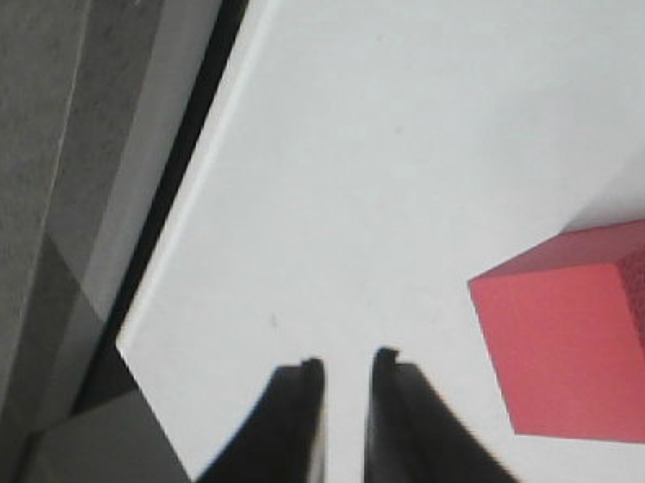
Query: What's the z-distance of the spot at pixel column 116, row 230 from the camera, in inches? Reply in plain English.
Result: 21.2 inches from the camera.
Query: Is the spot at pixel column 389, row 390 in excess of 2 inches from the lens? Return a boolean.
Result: true
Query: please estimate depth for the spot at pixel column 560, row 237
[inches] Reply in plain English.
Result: It's roughly 12.3 inches from the lens.
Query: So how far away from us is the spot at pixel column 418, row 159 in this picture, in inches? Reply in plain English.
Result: Looks like 14.4 inches.
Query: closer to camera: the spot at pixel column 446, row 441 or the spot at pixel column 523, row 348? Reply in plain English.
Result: Closer: the spot at pixel column 446, row 441
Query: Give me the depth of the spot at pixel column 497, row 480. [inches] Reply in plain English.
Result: It's about 3.1 inches away.
